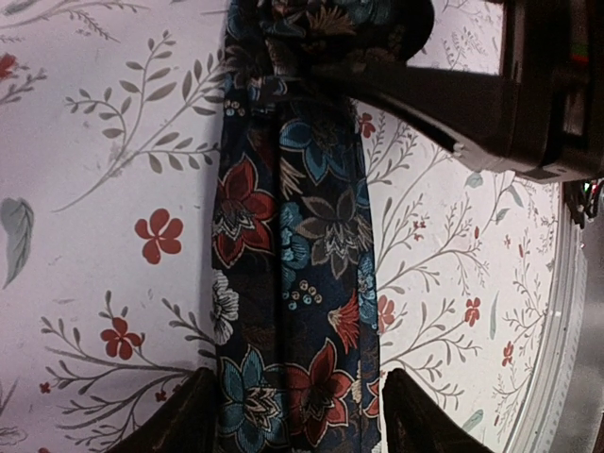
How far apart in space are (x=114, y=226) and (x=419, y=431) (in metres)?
0.104

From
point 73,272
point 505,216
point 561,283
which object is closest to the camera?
point 73,272

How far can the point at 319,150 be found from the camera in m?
0.111

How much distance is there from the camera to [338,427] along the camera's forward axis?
0.301ft

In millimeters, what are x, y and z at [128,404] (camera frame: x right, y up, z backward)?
(-54, -58, -82)

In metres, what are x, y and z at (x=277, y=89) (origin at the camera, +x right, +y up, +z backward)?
(-0.007, 0.047, -0.107)

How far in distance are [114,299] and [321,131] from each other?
90 millimetres

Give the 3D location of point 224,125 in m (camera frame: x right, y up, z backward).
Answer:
(-0.027, 0.035, -0.111)

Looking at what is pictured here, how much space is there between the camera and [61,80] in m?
0.087

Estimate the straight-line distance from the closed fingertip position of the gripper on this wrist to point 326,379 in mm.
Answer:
9

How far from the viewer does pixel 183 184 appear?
0.341 ft

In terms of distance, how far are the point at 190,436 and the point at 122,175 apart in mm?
82

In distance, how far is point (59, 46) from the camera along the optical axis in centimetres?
8.7

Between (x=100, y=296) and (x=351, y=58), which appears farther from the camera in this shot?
(x=351, y=58)

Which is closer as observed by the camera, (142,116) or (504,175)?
(142,116)

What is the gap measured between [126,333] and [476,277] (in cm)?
18.1

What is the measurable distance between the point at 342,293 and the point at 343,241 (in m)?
0.018

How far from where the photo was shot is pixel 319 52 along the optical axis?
0.377 feet

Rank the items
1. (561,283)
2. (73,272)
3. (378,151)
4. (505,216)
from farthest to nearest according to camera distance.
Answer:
1. (561,283)
2. (505,216)
3. (378,151)
4. (73,272)

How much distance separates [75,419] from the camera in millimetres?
72

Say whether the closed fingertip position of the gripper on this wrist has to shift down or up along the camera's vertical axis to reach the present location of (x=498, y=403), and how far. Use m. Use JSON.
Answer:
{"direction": "down", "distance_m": 0.075}

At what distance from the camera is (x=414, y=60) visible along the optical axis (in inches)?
7.18

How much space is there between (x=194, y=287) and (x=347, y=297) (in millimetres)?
52

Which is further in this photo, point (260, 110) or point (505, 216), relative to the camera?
point (505, 216)

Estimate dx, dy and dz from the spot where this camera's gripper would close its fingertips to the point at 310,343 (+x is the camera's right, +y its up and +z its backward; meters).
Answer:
(0.003, 0.013, -0.004)

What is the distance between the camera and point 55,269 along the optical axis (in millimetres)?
79

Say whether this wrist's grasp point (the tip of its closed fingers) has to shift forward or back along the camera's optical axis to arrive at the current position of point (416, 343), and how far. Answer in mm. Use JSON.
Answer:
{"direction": "forward", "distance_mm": 47}
